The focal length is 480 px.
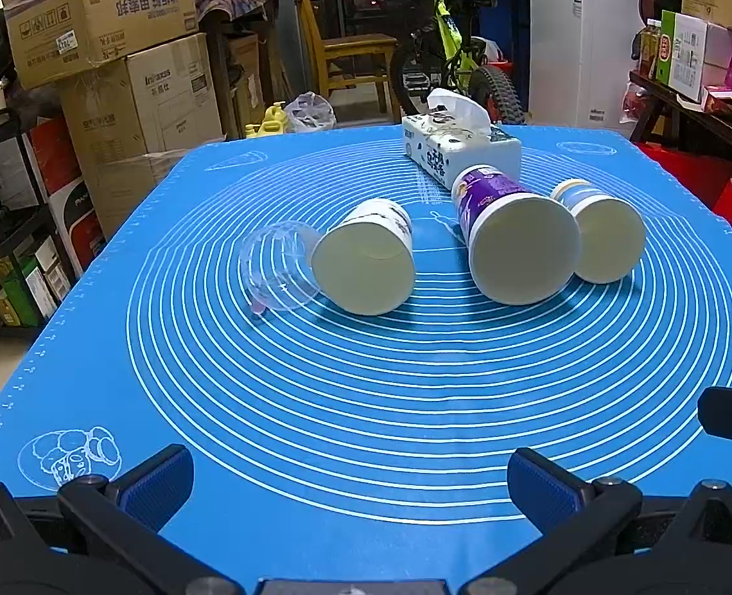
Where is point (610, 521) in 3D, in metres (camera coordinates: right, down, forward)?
(0.046, 0.040, 0.073)

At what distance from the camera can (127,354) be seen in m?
0.318

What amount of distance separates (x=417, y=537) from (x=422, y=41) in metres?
1.706

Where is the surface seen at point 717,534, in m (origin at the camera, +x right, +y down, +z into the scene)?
(0.071, 0.045, 0.067)

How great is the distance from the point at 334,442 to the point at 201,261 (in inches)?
9.45

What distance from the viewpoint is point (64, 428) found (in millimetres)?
261

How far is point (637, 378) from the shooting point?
0.264 m

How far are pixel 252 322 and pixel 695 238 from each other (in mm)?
424

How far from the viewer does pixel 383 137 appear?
65.6cm

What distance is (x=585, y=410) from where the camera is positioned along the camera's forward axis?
0.249 m

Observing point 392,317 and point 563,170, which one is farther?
point 563,170

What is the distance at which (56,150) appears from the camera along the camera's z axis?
1003 millimetres

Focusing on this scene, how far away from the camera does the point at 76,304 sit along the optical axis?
37.8cm

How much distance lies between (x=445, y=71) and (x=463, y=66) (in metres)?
0.090

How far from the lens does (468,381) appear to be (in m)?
0.276

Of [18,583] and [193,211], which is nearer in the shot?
[18,583]

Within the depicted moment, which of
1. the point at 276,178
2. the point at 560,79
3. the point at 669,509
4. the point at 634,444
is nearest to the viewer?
the point at 669,509

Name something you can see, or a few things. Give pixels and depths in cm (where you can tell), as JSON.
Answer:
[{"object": "clear plastic cup", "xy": [275, 266]}, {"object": "white flower-printed cup", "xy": [367, 256], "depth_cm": 31.0}, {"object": "purple-printed cup", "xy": [514, 238], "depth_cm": 30.3}, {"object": "blue silicone mat", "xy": [353, 416], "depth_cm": 26.2}, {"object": "blue-banded cup", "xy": [602, 230], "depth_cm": 32.4}]
